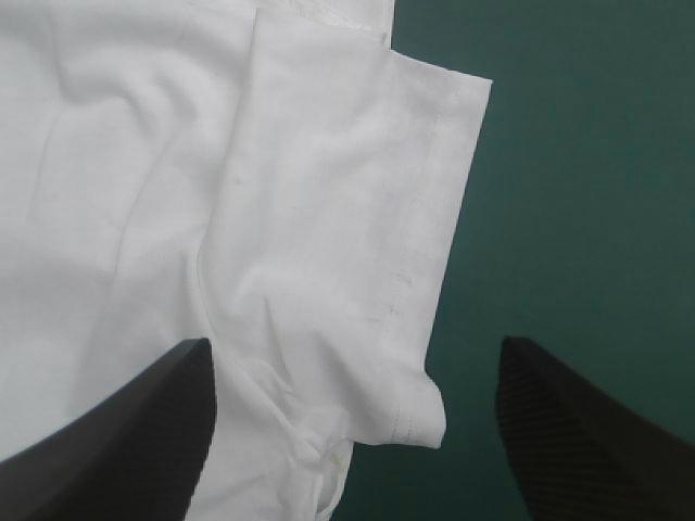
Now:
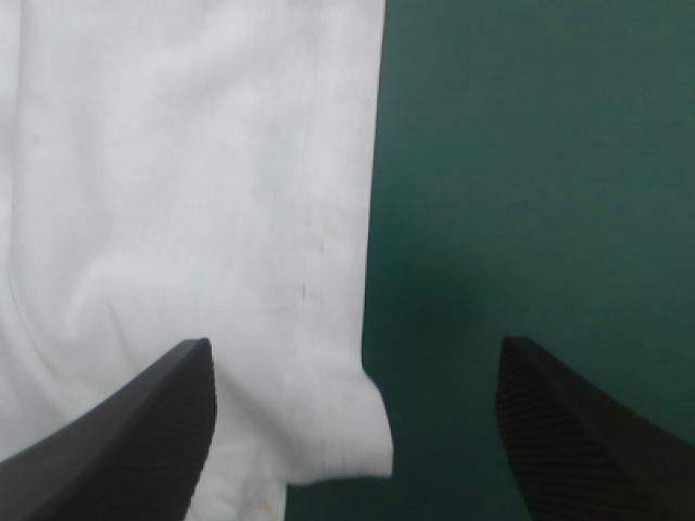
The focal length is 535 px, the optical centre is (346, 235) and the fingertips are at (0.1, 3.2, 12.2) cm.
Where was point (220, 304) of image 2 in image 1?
[334, 309]
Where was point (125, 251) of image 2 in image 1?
[275, 261]
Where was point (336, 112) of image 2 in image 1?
[435, 191]
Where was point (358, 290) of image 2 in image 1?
[431, 314]
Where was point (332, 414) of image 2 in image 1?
[406, 398]
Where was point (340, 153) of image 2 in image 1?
[433, 219]
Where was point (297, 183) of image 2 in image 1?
[398, 235]
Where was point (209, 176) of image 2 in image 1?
[339, 220]
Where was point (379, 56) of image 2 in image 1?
[471, 160]
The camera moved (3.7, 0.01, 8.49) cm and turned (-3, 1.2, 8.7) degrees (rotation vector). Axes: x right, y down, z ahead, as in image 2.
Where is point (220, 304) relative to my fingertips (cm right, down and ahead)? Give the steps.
In image 1: (334, 309)
Lens distortion: small
Corrected for the turn = (334, 309) rotated by (3, -1.2, -8.7) degrees = (332, 283)
Disparity in x = 332 - 220 = 112 px
Pixels from centre = 332 - 346 = -14 px
Depth = (focal length · move right - pixels from centre · move ahead) / disparity = (535 · 3.7 - (-14) · 8.49) / 112 = (1979.5 - (-118.86)) / 112 = 2098.36 / 112 = 18.7 cm
Right of the camera = (x - centre x) · depth / focal length = (220 - 346) · 18.7 / 535 = -4.4 cm
Down from the camera = (y - centre y) · depth / focal length = (304 - 235) · 18.7 / 535 = 2.4 cm
From the fingertips = (right, down, depth) - fingertips = (-4.4, 2.4, 18.7) - (0.1, 3.2, 12.2) = (-4.5, -0.8, 6.5) cm
Is that point where the fingertips would close? no
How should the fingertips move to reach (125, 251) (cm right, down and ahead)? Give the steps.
In image 1: (275, 261)
Lens distortion: small
Corrected for the turn = (275, 261) rotated by (3, -1.2, -8.7) degrees = (266, 244)
Disparity in x = 266 - 125 = 141 px
Pixels from centre = 266 - 346 = -80 px
Depth = (focal length · move right - pixels from centre · move ahead) / disparity = (535 · 3.7 - (-80) · 8.49) / 141 = (1979.5 - (-679.2)) / 141 = 2658.7 / 141 = 18.9 cm
Right of the camera = (x - centre x) · depth / focal length = (125 - 346) · 18.9 / 535 = -7.8 cm
Down from the camera = (y - centre y) · depth / focal length = (251 - 235) · 18.9 / 535 = 0.6 cm
From the fingertips = (right, down, depth) - fingertips = (-7.8, 0.6, 18.9) - (0.1, 3.2, 12.2) = (-7.9, -2.6, 6.7) cm
Is that point where the fingertips would close? no
